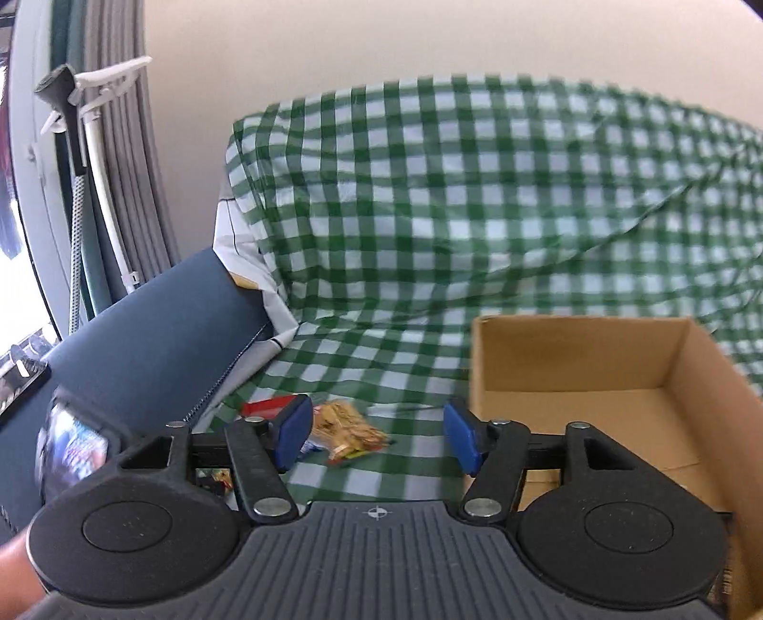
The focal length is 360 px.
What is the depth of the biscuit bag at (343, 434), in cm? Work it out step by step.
Actual size ≈ 5.7 cm
Endpoints: (328, 453), (361, 414)
Size in the image = √((361 − 328)² + (453 − 414)²) = 51 px
Depth = focal length × actual size / size in the image = 360 × 5.7 / 51 = 40.2 cm
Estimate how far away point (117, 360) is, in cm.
31.0
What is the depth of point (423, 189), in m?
0.567
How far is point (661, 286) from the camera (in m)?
0.485
